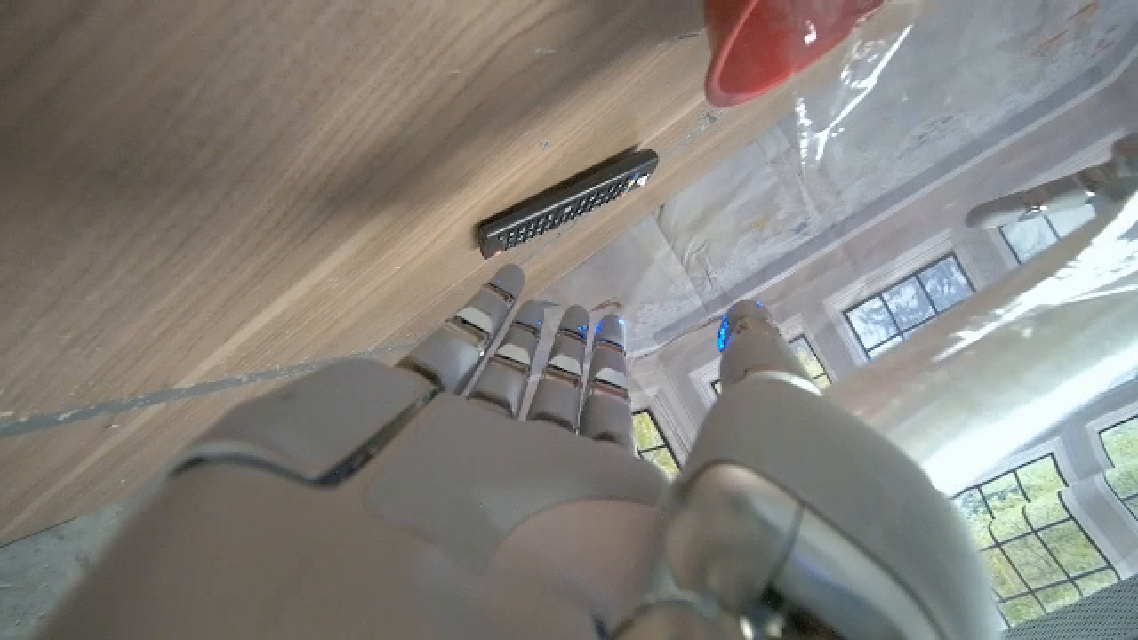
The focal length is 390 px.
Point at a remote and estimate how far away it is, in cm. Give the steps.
Location: (607, 180)
Endpoints: (479, 244), (656, 157)
Apparent size = √((656 − 479)² + (244 − 157)²) = 197 px
True size ≈ 16.5 cm
Distance = focal length × true size ÷ apparent size = 390 × 16.5 ÷ 197 = 32.7 cm
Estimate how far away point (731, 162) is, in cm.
65.5
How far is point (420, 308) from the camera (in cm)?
39.2
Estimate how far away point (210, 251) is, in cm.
16.1
